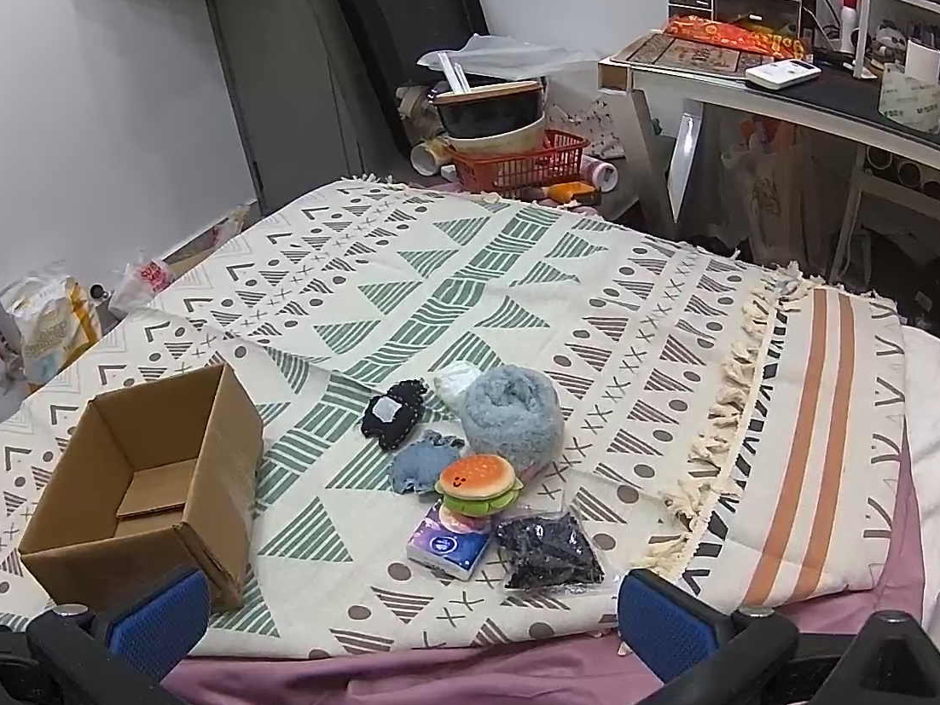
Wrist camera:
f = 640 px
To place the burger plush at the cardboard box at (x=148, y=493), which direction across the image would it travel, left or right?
left
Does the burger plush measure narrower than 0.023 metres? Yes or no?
No.
